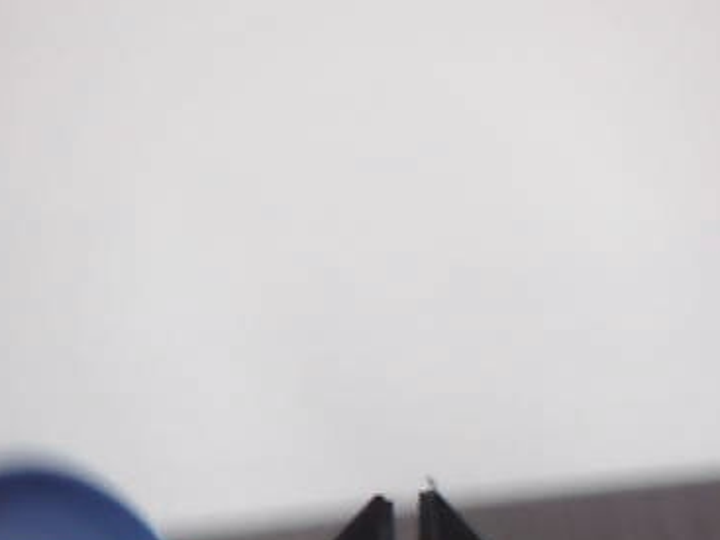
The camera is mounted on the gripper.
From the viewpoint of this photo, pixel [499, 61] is 703 millimetres away.
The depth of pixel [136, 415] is 811 millimetres.
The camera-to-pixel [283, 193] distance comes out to 752 millimetres.
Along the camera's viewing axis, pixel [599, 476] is 733 millimetres out.
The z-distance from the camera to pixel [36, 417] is 828 millimetres.
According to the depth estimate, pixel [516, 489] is 749 millimetres from the camera.
